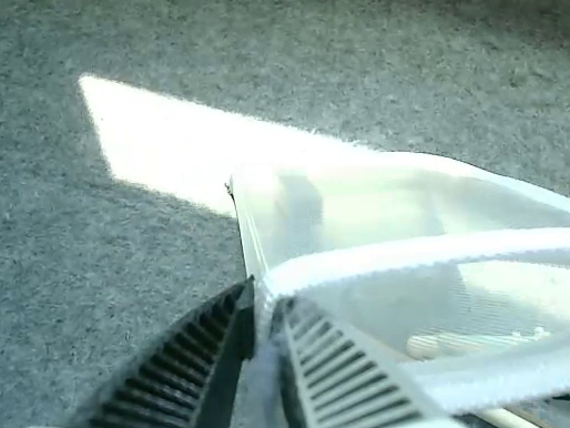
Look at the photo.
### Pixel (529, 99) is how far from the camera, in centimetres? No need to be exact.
35

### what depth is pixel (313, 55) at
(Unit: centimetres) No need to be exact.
35

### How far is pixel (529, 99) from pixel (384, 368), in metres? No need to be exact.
0.31

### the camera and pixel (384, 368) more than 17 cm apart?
No.

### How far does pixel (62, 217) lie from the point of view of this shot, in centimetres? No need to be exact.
29

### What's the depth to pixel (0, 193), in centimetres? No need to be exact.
29

